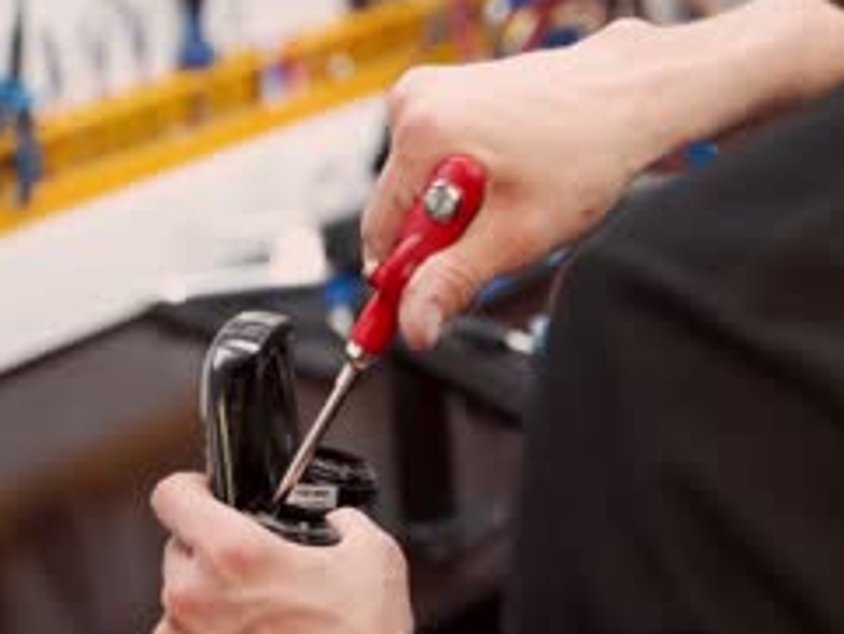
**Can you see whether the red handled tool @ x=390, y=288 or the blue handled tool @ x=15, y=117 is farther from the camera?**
the blue handled tool

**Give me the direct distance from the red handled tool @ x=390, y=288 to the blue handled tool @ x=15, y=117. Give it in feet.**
2.2 ft

